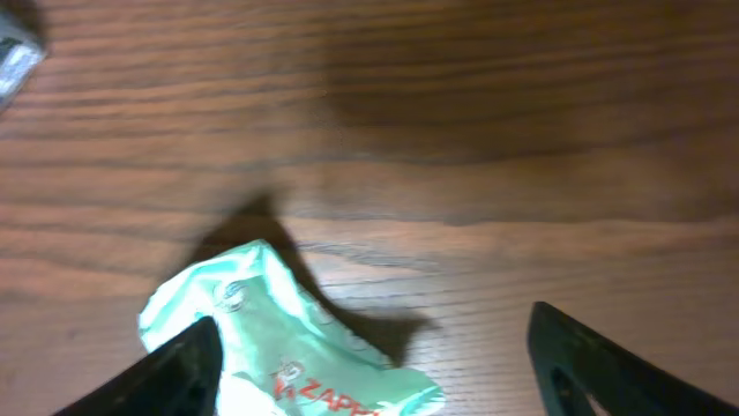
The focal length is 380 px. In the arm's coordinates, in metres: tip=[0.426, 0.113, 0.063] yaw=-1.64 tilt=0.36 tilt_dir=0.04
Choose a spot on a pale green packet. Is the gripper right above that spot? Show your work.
Pale green packet: at (304, 370)
Spot straight below the gripper: (373, 274)
Gap right in the image ≈ -0.025 m
Gap up in the image ≈ -0.031 m
Image right, in the arm's axes = (cos(yaw), sin(yaw)) = (cos(-1.64), sin(-1.64)) = (-0.069, -0.998)
Image up, in the arm's axes = (-sin(yaw), cos(yaw)) = (0.998, -0.069)
Move = gap right × image right + gap up × image up = -0.025 × (-0.069, -0.998) + (-0.031) × (0.998, -0.069) = (-0.029, 0.027) m
New position = tip + move = (0.426, 0.113) + (-0.029, 0.027) = (0.397, 0.140) m
Length of the move = √((-0.029)² + 0.027²) = 0.040 m
Lined up (within 0.02 m)? 0.040 ≥ 0.02, so no
